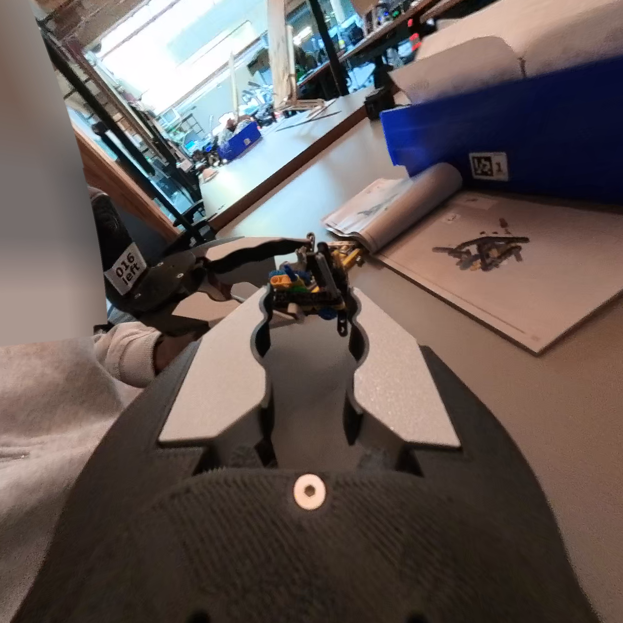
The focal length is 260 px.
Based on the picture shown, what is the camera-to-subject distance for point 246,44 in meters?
4.55

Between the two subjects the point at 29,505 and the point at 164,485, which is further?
the point at 29,505

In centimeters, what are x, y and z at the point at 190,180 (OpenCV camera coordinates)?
(-105.3, -114.4, 227.8)

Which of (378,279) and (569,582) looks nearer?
(569,582)

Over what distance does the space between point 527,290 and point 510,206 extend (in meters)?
0.11

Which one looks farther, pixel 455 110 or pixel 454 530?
pixel 455 110

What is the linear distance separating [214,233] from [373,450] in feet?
2.83

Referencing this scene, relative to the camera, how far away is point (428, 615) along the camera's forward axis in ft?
0.12

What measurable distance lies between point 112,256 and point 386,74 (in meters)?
0.80

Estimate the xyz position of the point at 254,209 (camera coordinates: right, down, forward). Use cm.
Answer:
(-16.3, -28.9, 74.3)

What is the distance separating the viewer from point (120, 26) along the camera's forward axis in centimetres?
408.8

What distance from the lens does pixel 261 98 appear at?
4667 mm

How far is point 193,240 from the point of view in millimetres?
1005

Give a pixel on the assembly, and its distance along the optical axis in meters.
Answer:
[310, 286], 0.184 meters

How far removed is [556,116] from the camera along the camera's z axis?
0.621 feet

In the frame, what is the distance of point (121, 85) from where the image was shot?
14.571 feet

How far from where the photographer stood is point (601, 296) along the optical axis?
16.4 cm

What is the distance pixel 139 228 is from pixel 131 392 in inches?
48.34
